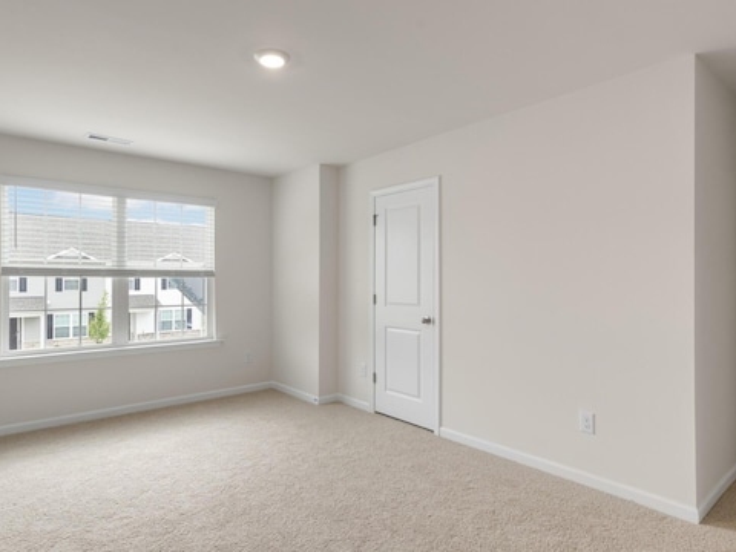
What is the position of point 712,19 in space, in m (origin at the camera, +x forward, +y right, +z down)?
(2.29, 1.57, -1.17)

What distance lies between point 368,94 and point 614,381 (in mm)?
2322

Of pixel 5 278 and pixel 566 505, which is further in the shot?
pixel 5 278

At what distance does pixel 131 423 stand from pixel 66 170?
232cm

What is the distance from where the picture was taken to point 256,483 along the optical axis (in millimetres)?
2991

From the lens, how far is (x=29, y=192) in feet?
13.1

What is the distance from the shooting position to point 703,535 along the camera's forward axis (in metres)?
2.50

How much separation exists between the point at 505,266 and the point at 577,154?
0.87m

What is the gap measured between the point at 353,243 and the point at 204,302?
1761 mm

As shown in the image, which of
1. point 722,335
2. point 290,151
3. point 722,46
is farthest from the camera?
point 290,151

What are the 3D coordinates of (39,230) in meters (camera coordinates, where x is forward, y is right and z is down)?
(4.05, -2.87, -0.39)

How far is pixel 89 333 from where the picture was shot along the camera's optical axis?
171 inches

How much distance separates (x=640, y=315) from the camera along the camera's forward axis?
287 cm

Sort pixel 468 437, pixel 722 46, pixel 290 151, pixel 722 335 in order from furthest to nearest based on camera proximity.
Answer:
pixel 290 151, pixel 468 437, pixel 722 335, pixel 722 46

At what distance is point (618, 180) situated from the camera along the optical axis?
116 inches

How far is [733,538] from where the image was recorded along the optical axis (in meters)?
2.48

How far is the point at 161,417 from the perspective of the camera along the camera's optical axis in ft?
14.3

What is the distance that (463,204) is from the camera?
380 centimetres

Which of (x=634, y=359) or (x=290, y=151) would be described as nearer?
(x=634, y=359)

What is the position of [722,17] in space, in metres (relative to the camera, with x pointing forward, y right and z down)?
(2.28, 1.60, -1.17)

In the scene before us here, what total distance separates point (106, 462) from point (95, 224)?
2.21 meters

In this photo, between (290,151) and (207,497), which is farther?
(290,151)

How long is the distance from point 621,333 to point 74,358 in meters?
4.30
